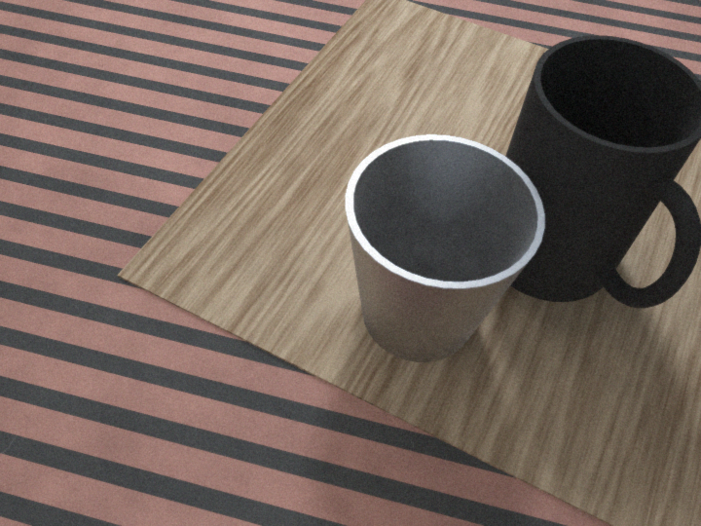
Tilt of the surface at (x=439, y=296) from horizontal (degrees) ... 82°
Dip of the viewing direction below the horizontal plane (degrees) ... 54°
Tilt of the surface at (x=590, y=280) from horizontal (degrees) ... 90°
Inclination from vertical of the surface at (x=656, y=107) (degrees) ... 0°
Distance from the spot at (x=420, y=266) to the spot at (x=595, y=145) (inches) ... 4.9 inches
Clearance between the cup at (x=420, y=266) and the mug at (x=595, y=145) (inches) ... 0.4 inches
